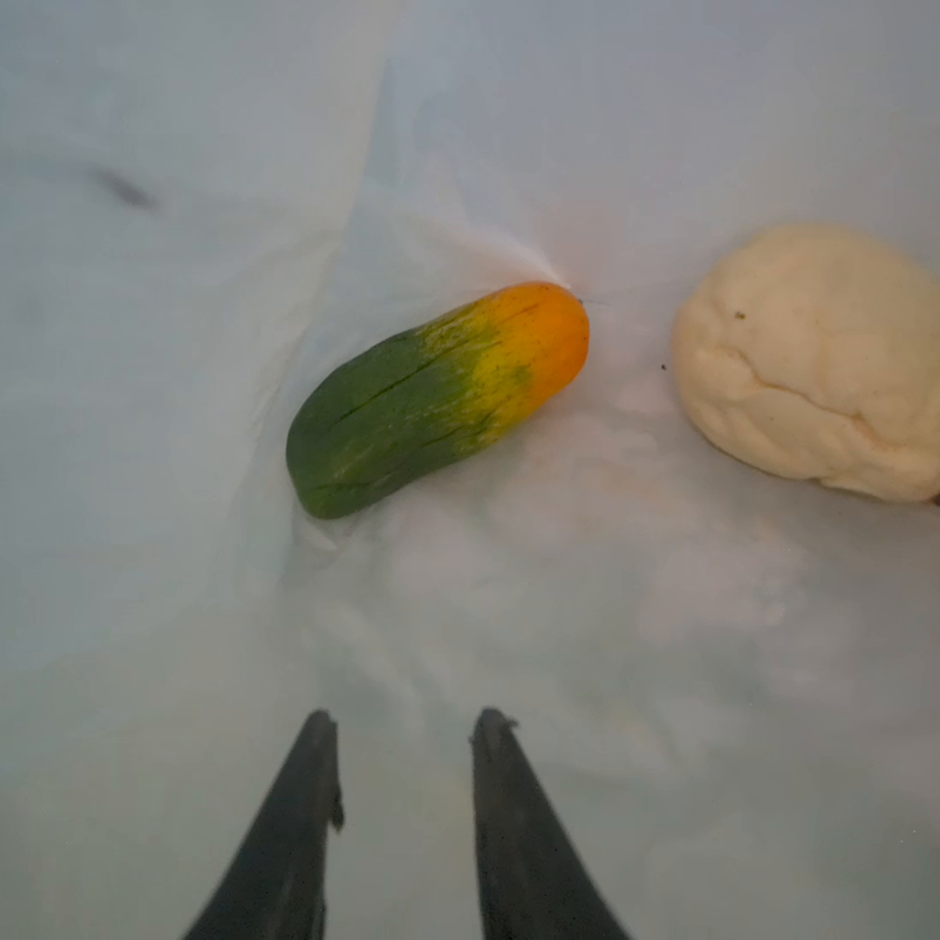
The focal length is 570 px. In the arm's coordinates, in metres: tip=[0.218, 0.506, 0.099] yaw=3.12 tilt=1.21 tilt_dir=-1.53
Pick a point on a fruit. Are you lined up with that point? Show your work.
Fruit: pixel (421, 400)
Spot straight below the gripper: (445, 828)
Gap right in the picture ~ 0.004 m
Gap up in the picture ~ 0.110 m
Picture right, in the arm's axes = (cos(yaw), sin(yaw)) = (cos(3.12), sin(3.12)) = (-1.000, 0.022)
Picture up, in the arm's axes = (-sin(yaw), cos(yaw)) = (-0.022, -1.000)
Move = gap right * picture right + gap up * picture up = 0.004 * (-1.000, 0.022) + 0.110 * (-0.022, -1.000) = (-0.006, -0.110) m
Goal = tip + move = (0.218, 0.506) + (-0.006, -0.110) = (0.212, 0.396) m
Length of the move = sqrt((-0.006)**2 + (-0.110)**2) = 0.110 m
Lined up (within 0.02 m)? 0.110 >= 0.02, so no
